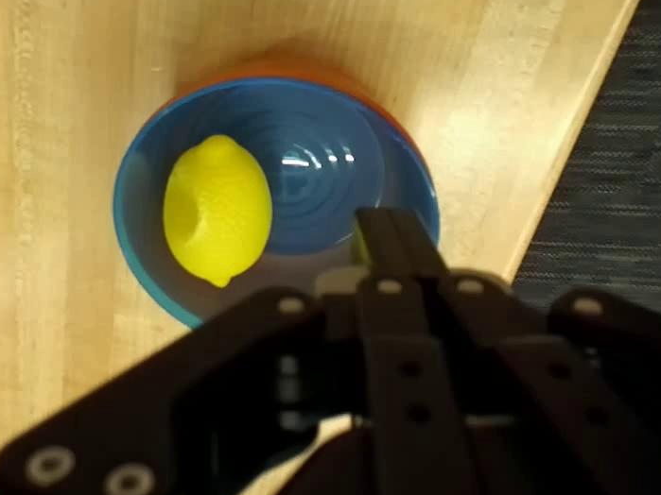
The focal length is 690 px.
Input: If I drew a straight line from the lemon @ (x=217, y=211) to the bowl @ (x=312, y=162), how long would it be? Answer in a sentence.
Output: A string stretched from the lemon to the bowl would measure 51 millimeters.
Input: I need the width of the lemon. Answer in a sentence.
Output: Width-wise, the lemon comes in at 47 millimeters.
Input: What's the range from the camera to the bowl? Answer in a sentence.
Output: Judging by eye, the bowl is 289 millimeters from the camera.
